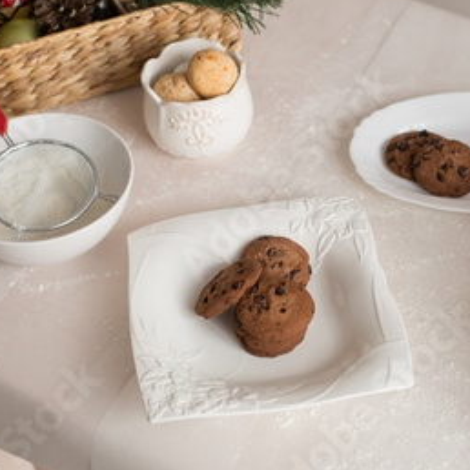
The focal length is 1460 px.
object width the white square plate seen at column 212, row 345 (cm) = 22
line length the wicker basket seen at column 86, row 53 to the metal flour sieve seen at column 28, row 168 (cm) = 14
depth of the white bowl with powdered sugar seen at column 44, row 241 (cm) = 127
